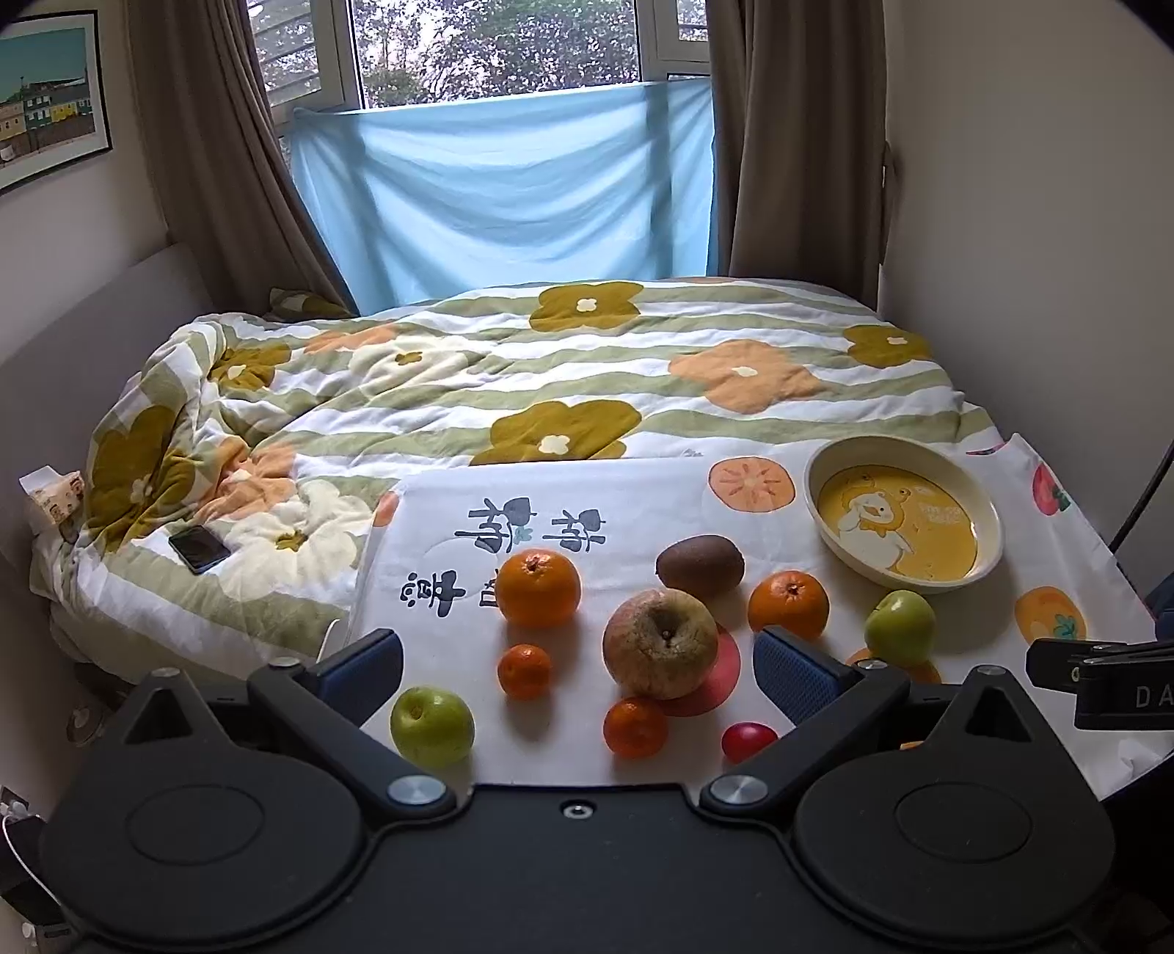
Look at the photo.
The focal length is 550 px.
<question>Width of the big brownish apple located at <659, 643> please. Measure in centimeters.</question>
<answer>7.2 cm</answer>
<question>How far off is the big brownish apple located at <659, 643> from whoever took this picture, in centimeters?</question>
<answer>31.6 cm</answer>
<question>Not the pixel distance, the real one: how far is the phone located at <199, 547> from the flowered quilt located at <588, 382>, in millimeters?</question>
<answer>772 mm</answer>
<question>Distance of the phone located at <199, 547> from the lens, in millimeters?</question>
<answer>765 mm</answer>
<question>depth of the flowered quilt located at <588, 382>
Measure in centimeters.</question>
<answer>102.1 cm</answer>
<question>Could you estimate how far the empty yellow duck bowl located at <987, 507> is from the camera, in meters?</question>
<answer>0.406 m</answer>
